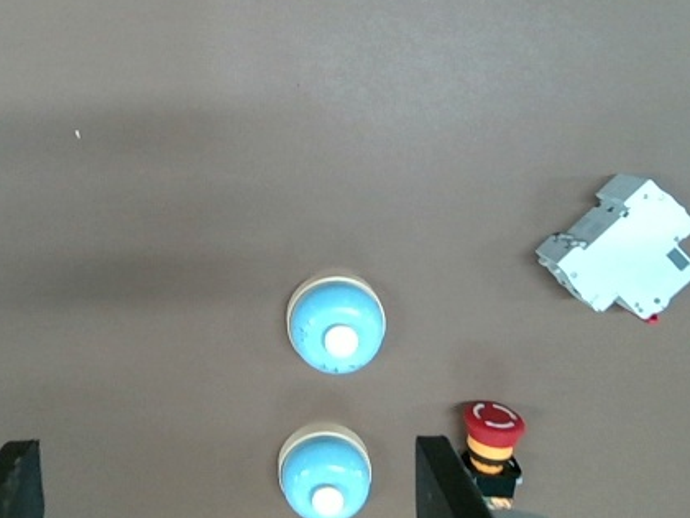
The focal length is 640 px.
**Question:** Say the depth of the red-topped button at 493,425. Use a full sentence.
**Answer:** The image puts the red-topped button at 493,425 at a depth of 40.7 centimeters.

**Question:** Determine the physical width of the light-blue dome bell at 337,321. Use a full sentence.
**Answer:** The span of the light-blue dome bell at 337,321 from edge to edge is 6.1 centimeters.

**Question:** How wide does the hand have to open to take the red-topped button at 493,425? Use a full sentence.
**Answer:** The real-world width of the red-topped button at 493,425 is close to 3.8 centimeters.

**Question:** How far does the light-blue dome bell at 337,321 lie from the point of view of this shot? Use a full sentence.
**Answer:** The z-distance from the camera to the light-blue dome bell at 337,321 is 38.8 centimeters.

